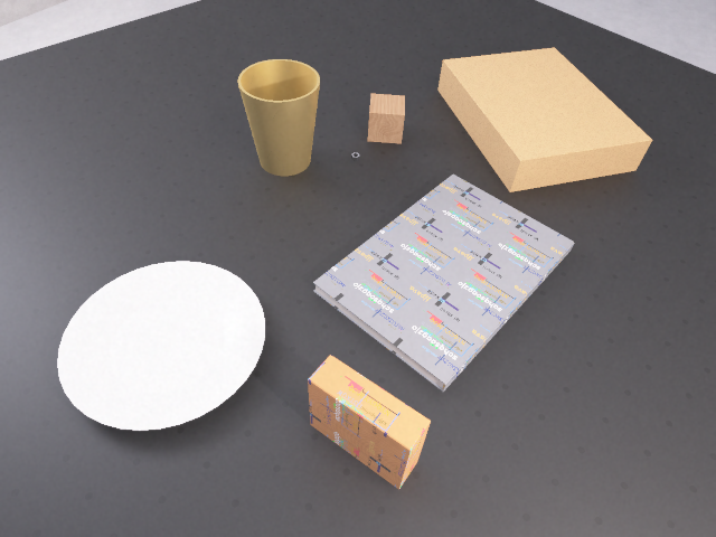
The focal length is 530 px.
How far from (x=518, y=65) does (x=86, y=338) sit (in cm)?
65.3

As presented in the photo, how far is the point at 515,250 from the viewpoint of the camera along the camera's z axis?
57.1cm

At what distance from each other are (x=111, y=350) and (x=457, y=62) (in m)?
0.59

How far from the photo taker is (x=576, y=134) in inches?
25.81

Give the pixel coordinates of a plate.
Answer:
[161, 346]

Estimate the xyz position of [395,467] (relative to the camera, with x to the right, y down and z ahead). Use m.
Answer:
(0.027, 0.145, 0.391)

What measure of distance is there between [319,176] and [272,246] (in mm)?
129

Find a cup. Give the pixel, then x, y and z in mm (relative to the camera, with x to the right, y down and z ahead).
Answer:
(281, 120), at (-84, -162, 585)

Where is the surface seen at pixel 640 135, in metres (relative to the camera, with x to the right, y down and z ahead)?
(0.349, -0.164, 0.660)

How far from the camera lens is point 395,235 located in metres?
0.58

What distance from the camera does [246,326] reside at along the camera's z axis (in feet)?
1.63

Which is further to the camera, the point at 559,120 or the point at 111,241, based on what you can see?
the point at 559,120

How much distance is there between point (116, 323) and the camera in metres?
0.50

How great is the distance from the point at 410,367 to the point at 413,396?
29 mm

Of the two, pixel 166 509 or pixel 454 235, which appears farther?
pixel 454 235

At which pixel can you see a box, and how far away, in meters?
(366, 421), 0.372 meters

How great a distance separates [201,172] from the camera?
65.5cm

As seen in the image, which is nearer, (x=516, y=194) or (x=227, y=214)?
(x=227, y=214)

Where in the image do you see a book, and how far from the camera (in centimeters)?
(443, 278), 54.1 centimeters

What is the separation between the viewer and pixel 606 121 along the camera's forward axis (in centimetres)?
67.8

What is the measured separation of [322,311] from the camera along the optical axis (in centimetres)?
52.5
